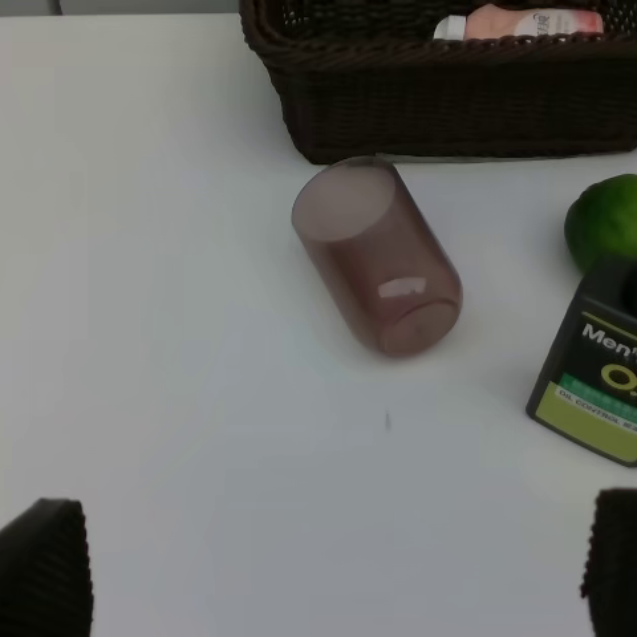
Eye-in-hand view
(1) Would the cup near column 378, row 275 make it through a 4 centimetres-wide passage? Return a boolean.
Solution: false
